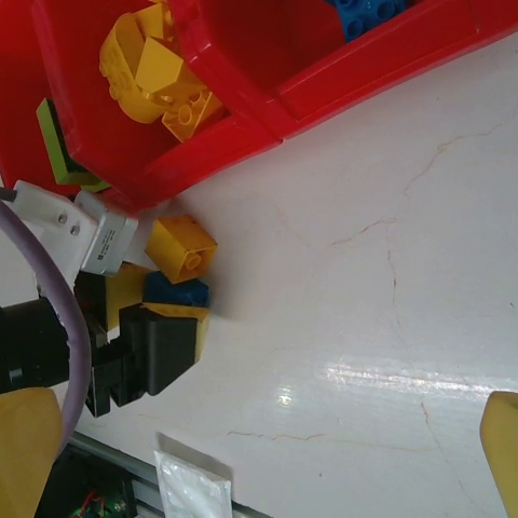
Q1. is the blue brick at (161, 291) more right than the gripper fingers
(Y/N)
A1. N

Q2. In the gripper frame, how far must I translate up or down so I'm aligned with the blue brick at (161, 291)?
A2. 9.1 cm down

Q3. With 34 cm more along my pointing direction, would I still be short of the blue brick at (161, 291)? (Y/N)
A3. N

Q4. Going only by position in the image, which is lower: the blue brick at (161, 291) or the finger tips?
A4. the finger tips

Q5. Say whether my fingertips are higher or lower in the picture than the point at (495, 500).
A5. higher

